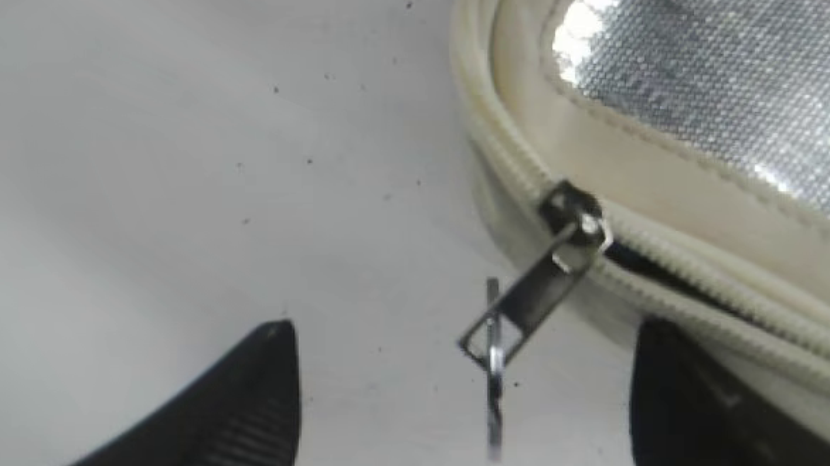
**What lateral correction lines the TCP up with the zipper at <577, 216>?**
1.7 centimetres to the right

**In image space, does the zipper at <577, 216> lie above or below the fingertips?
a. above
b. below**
a

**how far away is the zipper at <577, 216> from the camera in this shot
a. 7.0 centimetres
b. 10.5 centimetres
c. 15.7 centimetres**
b

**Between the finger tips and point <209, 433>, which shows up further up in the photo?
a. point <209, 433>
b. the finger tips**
b

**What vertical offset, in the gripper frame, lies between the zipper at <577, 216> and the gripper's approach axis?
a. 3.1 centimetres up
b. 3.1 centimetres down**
a

